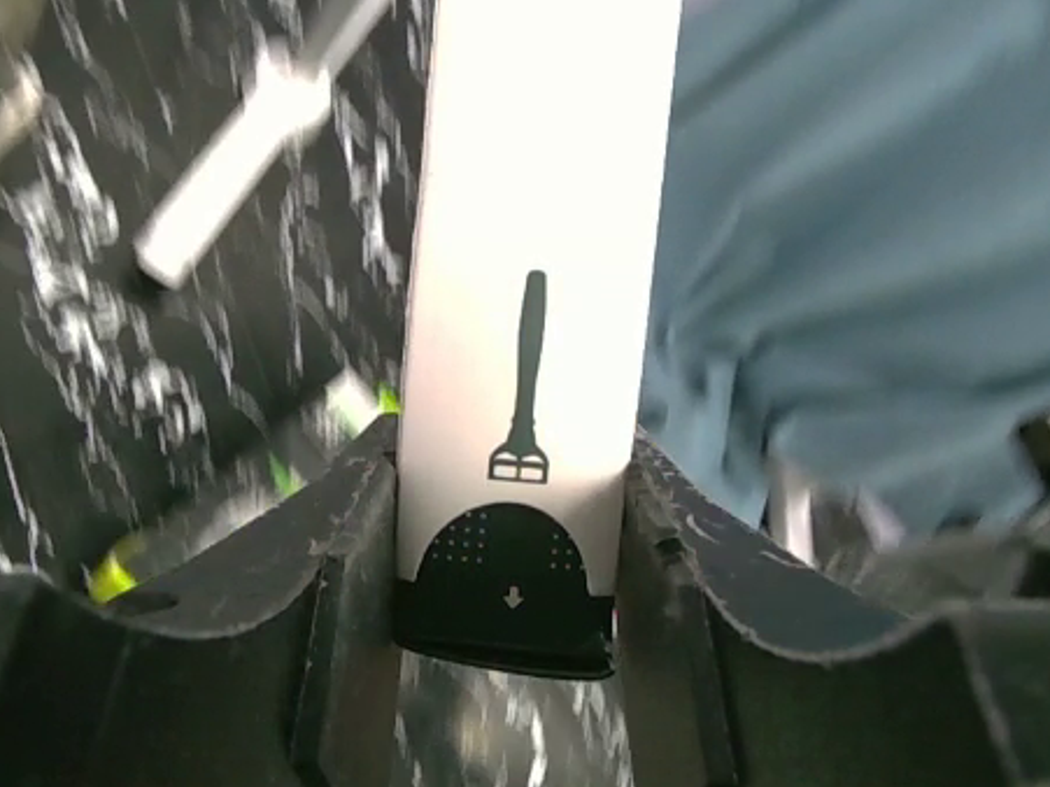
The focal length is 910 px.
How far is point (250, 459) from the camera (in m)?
0.489
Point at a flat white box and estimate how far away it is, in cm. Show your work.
Pixel: (562, 103)
Edges: (419, 194), (657, 219)
Size in the image = sqrt((657 - 419)**2 + (219 - 194)**2) = 239 px
Actual size ~ 3.2 cm
Depth = focal length * actual size / size in the image = 910 * 3.2 / 239 = 12.2 cm
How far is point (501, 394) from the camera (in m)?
0.120
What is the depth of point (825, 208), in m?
0.668
